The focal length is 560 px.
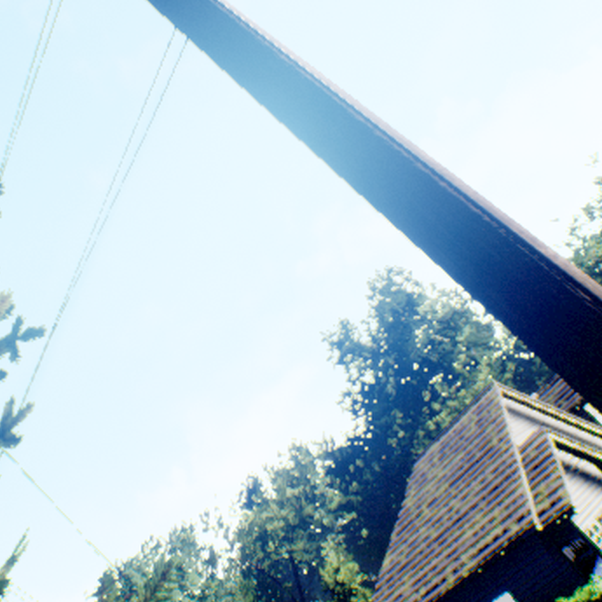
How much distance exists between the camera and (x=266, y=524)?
3203 inches

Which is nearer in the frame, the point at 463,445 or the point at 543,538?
the point at 543,538

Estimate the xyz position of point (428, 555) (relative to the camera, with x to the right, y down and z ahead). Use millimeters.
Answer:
(4649, 9540, 24456)

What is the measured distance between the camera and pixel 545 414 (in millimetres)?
27223

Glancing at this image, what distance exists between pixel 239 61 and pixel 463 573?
76.4 ft

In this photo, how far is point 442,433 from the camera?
2780 centimetres

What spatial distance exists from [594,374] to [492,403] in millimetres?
25283

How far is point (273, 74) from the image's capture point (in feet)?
5.80

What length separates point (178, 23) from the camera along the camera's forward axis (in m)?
2.06

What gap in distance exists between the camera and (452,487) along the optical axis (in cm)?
2509

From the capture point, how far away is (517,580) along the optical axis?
69.3ft

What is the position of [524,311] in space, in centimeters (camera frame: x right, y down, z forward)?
(49, 1, 137)

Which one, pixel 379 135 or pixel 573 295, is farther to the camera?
pixel 379 135

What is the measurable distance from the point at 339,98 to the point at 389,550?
28.0 meters

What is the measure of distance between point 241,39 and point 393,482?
7655 centimetres

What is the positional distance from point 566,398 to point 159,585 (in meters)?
31.8

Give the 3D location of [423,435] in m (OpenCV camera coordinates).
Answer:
(14.43, 15.77, 75.94)

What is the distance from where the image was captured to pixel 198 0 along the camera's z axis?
1.98m

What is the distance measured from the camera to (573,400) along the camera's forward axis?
30.3m

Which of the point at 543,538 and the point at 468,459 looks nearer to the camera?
the point at 543,538

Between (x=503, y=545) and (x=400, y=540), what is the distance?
6.67m

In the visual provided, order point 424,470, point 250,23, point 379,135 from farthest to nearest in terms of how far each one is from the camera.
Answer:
point 424,470 → point 250,23 → point 379,135

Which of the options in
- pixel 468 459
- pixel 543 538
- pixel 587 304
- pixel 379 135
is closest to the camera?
pixel 587 304
